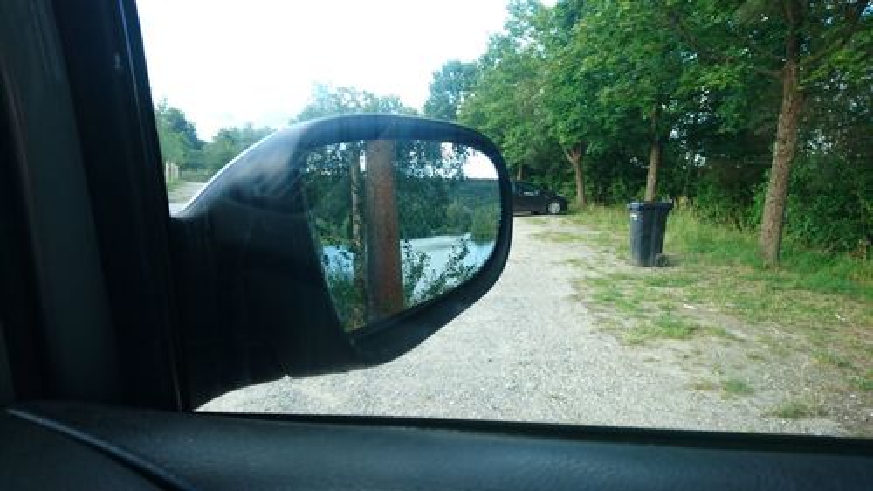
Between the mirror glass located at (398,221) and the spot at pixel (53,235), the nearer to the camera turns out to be the spot at pixel (53,235).
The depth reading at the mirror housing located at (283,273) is 0.449m.
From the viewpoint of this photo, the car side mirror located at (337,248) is 0.511m away.
